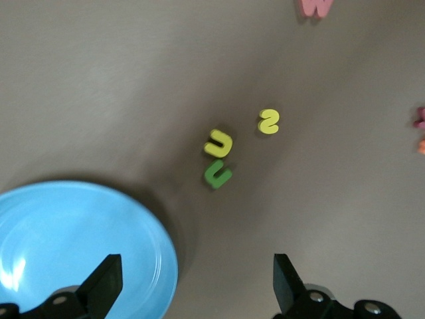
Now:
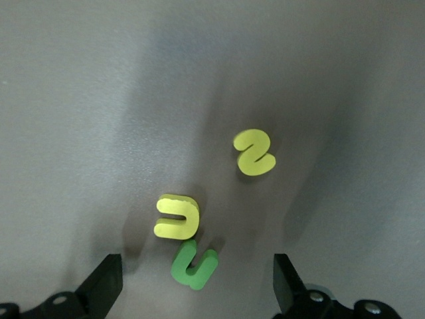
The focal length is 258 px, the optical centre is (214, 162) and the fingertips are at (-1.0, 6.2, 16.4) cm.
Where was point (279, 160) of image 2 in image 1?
[280, 129]
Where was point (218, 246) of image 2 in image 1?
[232, 167]
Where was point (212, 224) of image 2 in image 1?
[233, 154]
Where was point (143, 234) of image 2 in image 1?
[194, 148]
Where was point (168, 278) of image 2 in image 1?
[200, 178]
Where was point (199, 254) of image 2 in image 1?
[222, 168]
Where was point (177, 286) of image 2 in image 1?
[203, 184]
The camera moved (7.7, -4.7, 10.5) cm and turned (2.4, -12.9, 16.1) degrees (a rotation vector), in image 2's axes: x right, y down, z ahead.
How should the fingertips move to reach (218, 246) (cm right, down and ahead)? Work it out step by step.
In image 1: (232, 167)
Lens distortion: small
Without the rotation = (232, 167) rotated by (-2.4, 12.9, -16.1) degrees = (294, 164)
Disparity in y = 164 - 246 = -82 px
Pixels from centre = 164 - 162 = 2 px
Depth = (focal length × move down - pixels from centre × move ahead) / disparity = (258 × (-4.7) - 2 × 10.5) / (-82) = (-1212.6 - 21) / (-82) = -1233.6 / (-82) = 15.0 cm
Right of the camera = (x - centre x) × depth / focal length = (218 - 214) × 15.0 / 258 = 0.2 cm
Down from the camera = (y - centre y) × depth / focal length = (246 - 162) × 15.0 / 258 = 4.9 cm
From the fingertips = (right, down, depth) - fingertips = (0.2, 4.9, 15.0) - (-1.0, 6.2, 16.4) = (1.2, -1.3, -1.4) cm
Is that point where the fingertips would close? maybe
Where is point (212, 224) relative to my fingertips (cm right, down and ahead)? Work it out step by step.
In image 1: (233, 154)
Lens distortion: small
Without the rotation = (233, 154) rotated by (-2.4, 12.9, -16.1) degrees = (291, 151)
Disparity in x = 291 - 212 = 79 px
Pixels from centre = 291 - 214 = 77 px
Depth = (focal length × move right - pixels from centre × move ahead) / disparity = (258 × 7.7 - 77 × 10.5) / 79 = (1986.6 - 808.5) / 79 = 1178.1 / 79 = 14.9 cm
Right of the camera = (x - centre x) × depth / focal length = (212 - 214) × 14.9 / 258 = -0.1 cm
Down from the camera = (y - centre y) × depth / focal length = (224 - 162) × 14.9 / 258 = 3.6 cm
From the fingertips = (right, down, depth) - fingertips = (-0.1, 3.6, 14.9) - (-1.0, 6.2, 16.4) = (0.9, -2.6, -1.5) cm
Is that point where the fingertips would close? no
